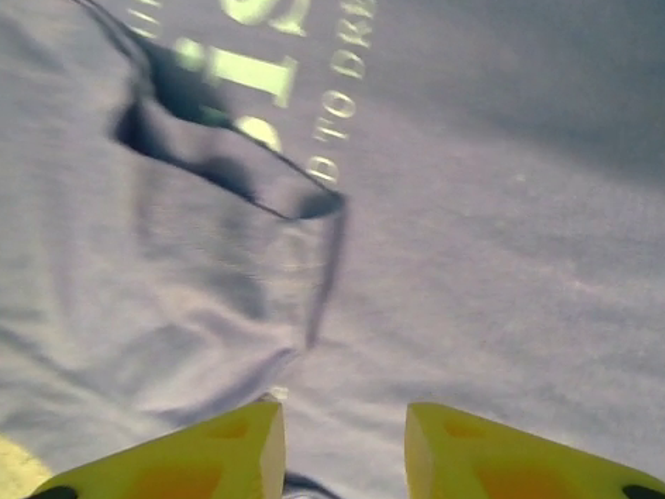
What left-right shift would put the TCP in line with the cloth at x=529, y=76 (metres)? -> 0.049 metres right.
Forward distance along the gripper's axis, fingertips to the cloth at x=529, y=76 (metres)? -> 0.078 metres.
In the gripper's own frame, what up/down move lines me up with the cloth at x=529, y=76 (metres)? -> 0.043 metres up.
